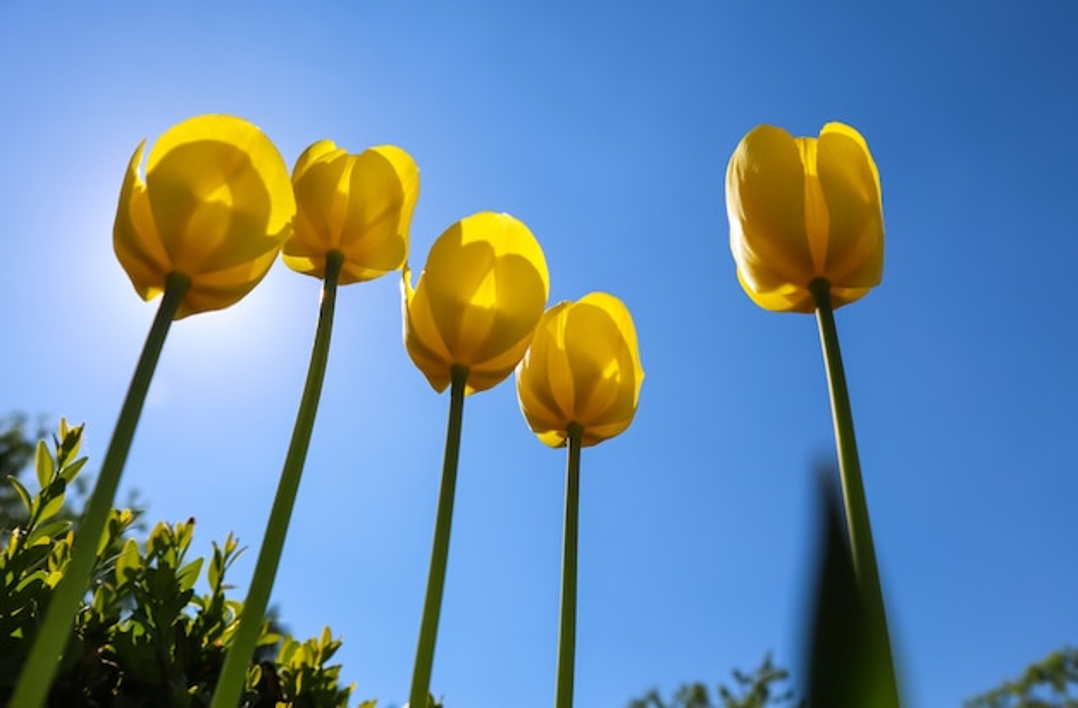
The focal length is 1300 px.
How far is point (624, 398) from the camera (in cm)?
43.6
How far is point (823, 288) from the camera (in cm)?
37.4
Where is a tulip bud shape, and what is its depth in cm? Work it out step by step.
Pixel: (204, 212)
Edge pixels: (150, 298), (250, 124)
Span in the image = √((250 − 150)² + (298 − 124)²) = 201 px
Real span ≈ 5.6 cm
Depth = focal length × real span / span in the image = 1300 × 5.6 / 201 = 36.2 cm
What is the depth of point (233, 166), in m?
0.367
